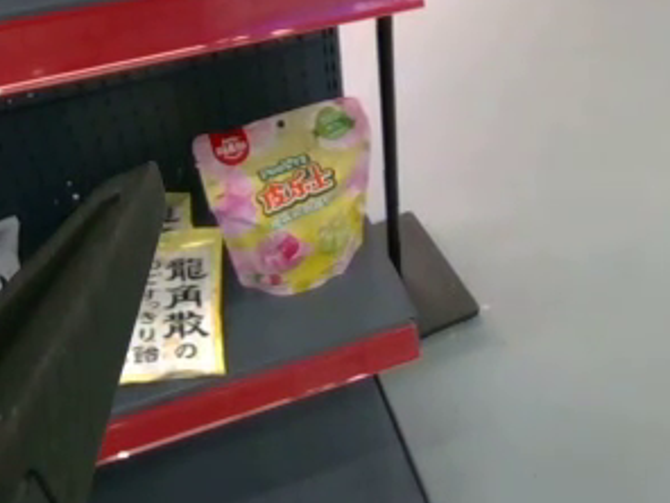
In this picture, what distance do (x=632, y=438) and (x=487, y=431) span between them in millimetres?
242

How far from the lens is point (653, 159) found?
1.671 meters

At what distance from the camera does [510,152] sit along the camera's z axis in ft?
5.594

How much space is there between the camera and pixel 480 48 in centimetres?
196.7

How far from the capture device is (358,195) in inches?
31.61

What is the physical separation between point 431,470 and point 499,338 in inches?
11.36

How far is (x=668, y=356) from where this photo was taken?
1325 mm

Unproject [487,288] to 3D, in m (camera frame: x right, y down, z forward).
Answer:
(0.305, 0.074, 1.446)

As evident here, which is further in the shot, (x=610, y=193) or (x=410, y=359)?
(x=610, y=193)

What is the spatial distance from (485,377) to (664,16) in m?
1.332

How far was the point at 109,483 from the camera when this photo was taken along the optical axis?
3.696 ft

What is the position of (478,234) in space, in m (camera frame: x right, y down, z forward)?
(0.307, -0.034, 1.543)

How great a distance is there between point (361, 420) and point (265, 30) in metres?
0.814

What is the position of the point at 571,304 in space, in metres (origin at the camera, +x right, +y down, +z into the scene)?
(0.461, 0.104, 1.410)

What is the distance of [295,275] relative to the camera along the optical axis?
0.819 m

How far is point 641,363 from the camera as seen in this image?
1.317 metres

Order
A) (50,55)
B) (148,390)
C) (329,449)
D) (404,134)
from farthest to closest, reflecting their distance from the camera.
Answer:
(404,134) > (329,449) > (148,390) > (50,55)

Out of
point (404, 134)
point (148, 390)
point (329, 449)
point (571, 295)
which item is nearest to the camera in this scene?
point (148, 390)

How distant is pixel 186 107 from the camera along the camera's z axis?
34.74 inches

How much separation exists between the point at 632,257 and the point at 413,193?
47.8 centimetres

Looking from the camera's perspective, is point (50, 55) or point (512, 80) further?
point (512, 80)

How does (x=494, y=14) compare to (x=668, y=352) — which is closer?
(x=668, y=352)

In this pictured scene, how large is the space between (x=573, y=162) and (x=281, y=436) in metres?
0.945
